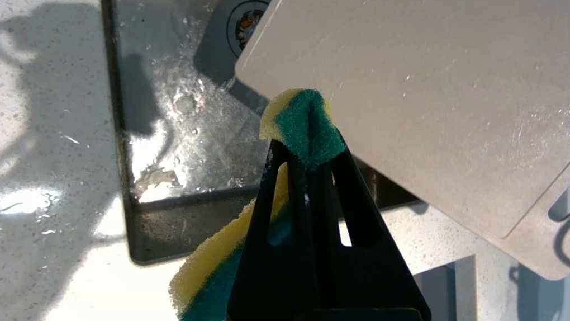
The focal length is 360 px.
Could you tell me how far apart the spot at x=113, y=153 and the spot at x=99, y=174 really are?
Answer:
Looks like 24 millimetres.
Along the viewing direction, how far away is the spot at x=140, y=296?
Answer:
Maybe 366 millimetres.
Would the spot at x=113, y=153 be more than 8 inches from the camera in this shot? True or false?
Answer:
True
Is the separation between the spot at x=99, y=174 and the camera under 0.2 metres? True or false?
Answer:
False
